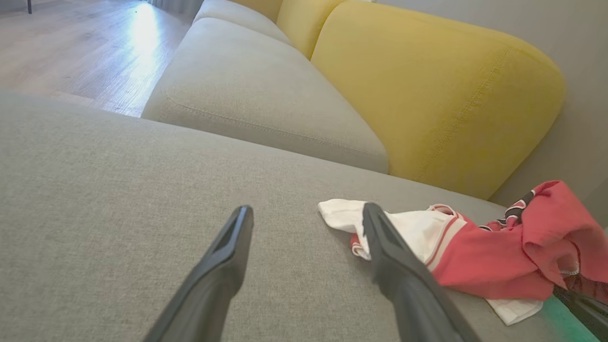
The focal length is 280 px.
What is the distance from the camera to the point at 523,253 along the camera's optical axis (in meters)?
0.271

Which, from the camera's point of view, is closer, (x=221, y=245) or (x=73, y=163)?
(x=221, y=245)

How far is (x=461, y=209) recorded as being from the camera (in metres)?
0.454

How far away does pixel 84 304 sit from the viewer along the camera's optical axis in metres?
0.147

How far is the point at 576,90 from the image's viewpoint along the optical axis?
0.666 meters

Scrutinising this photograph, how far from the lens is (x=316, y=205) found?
0.995ft

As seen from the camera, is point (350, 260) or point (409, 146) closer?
point (350, 260)

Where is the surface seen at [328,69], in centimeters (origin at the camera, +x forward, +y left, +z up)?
(128.9, -11.2, 46.0)

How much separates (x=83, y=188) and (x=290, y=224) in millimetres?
172

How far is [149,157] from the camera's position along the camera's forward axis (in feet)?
0.920

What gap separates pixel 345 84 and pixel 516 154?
630mm

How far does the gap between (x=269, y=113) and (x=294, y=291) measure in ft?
1.457

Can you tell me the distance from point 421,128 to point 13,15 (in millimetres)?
2127

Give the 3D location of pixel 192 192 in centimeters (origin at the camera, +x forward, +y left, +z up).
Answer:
(25.4, 10.2, -2.0)

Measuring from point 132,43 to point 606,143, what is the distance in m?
2.199

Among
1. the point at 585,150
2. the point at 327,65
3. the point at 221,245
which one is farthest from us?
the point at 327,65

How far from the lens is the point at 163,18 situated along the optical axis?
262.6 centimetres

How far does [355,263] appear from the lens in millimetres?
247

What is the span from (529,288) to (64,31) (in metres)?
2.166

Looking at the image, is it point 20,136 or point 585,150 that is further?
point 585,150

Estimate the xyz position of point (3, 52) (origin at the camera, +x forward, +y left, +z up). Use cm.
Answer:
(109.6, 122.9, 49.0)

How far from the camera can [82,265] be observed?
16.5cm

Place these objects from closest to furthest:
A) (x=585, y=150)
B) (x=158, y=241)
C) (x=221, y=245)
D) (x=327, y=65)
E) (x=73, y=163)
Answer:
(x=221, y=245), (x=158, y=241), (x=73, y=163), (x=585, y=150), (x=327, y=65)
